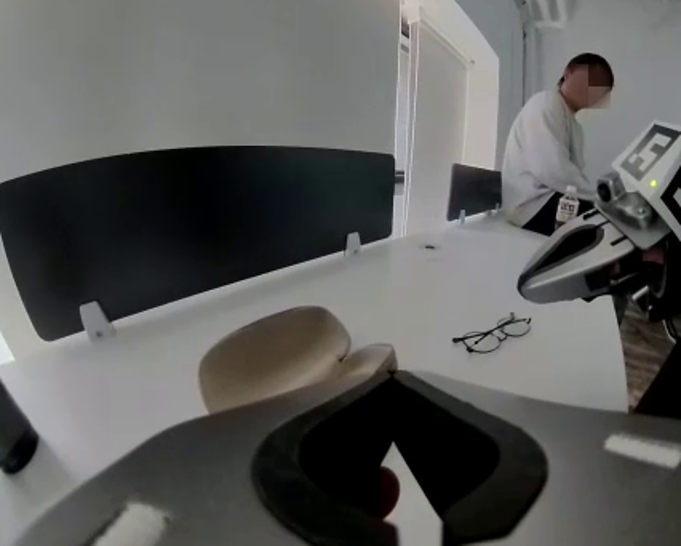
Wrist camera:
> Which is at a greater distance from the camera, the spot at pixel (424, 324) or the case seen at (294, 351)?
the spot at pixel (424, 324)
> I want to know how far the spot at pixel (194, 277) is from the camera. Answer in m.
Depth: 0.411 m.
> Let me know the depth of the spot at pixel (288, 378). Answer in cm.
24.1 cm from the camera.
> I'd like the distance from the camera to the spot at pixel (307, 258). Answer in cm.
Estimated at 55.2 cm.
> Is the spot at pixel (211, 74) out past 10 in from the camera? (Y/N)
Y.
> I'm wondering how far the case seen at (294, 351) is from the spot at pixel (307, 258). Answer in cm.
Looks like 31.5 cm.
